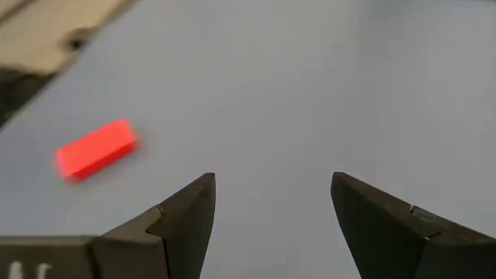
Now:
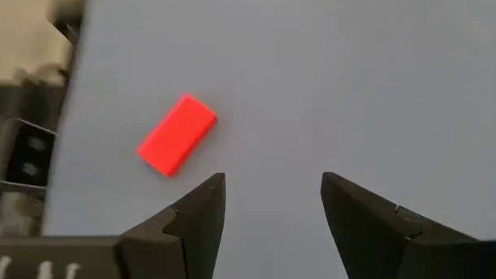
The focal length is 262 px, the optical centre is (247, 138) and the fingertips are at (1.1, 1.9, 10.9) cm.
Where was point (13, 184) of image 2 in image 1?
out of view
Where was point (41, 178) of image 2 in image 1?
out of view
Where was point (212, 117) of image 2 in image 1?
[133, 140]
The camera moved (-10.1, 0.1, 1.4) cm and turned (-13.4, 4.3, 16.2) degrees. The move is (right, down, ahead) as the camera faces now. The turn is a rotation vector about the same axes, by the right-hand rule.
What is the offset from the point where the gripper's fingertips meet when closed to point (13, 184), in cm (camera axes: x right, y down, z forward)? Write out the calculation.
Same point in image 1: out of view, so can't triangulate
Depth: about 18.2 cm
Right of the camera: about -16.5 cm
Down from the camera: about 3.3 cm
Offset = (right, down, depth) - fingertips = (-16.5, 3.3, 18.2) - (1.1, 1.9, 10.9) = (-17.6, 1.4, 7.3) cm
Between the fingers? no
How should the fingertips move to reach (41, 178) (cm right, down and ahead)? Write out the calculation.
Same point in image 1: out of view, so can't triangulate
Depth: about 20.2 cm
Right of the camera: about -16.1 cm
Down from the camera: about 3.1 cm
Offset = (right, down, depth) - fingertips = (-16.1, 3.1, 20.2) - (1.1, 1.9, 10.9) = (-17.2, 1.2, 9.3) cm
Between the fingers? no
